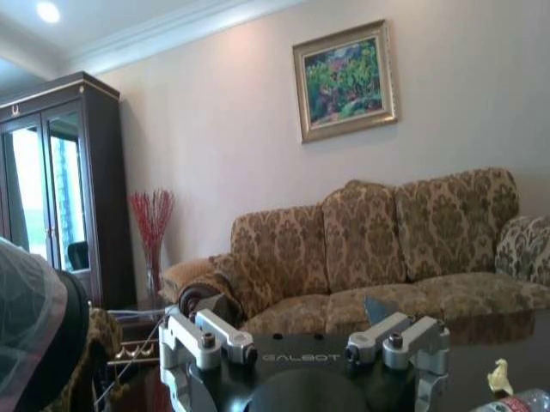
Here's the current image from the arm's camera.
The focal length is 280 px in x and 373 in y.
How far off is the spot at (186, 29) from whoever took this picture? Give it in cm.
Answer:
272 cm
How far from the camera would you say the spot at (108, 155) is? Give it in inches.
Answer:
104 in
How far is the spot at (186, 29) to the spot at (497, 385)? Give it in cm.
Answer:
299 cm
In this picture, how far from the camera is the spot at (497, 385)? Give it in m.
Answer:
0.60 m
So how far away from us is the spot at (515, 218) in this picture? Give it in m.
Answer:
1.78 m
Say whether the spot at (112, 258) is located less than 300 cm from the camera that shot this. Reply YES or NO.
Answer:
YES
